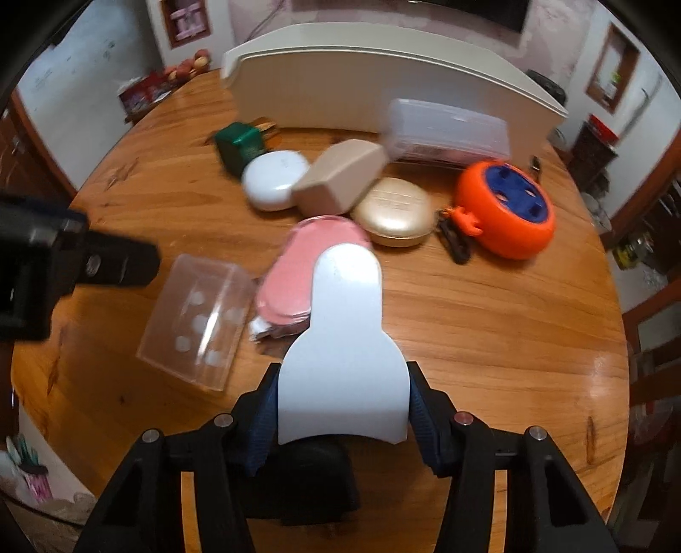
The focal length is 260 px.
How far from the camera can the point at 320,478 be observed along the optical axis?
0.086m

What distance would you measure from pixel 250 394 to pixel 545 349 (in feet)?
0.560

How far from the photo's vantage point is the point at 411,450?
0.112 metres

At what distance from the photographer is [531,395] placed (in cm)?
12.1

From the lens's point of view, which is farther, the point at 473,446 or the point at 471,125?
the point at 471,125

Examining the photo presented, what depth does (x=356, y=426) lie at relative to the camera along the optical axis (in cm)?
9.2

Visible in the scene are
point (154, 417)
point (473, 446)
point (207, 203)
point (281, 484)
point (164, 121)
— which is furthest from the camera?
point (164, 121)

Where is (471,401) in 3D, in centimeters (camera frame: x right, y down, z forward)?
(6.8, 5.4, 12.2)

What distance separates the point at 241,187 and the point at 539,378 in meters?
0.247

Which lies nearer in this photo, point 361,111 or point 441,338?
point 441,338

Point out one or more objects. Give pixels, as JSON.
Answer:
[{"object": "clear lidded box", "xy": [447, 132]}, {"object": "pink compact", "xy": [307, 272]}]

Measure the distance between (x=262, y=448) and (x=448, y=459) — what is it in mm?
58

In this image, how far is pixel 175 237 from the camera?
159mm

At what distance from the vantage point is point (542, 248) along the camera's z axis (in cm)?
13.7

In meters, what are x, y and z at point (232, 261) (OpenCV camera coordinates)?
(-0.070, -0.024, 0.151)

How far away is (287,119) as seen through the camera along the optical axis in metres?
0.195

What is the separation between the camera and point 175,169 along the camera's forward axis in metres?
0.191

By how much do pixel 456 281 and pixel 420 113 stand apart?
0.112 meters
